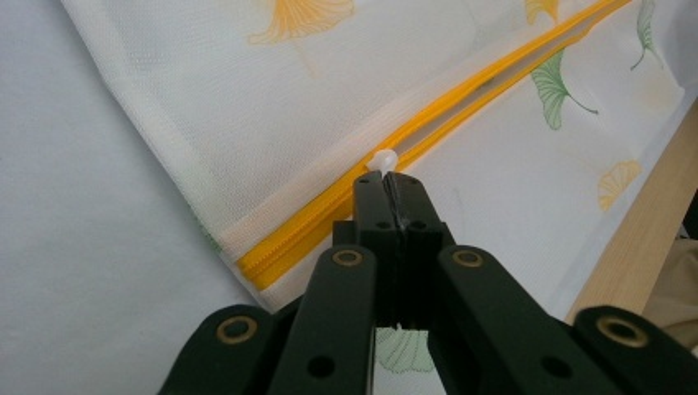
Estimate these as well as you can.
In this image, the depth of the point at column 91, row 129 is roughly 10.7 centimeters.
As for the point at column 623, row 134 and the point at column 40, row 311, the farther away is the point at column 623, row 134.
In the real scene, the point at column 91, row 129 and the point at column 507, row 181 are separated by 17.8 centimeters, point to point.
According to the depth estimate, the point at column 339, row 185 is 13.0 centimeters from the camera.
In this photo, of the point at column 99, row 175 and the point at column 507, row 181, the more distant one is the point at column 507, row 181.
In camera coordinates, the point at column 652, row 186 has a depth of 26.0 centimeters.
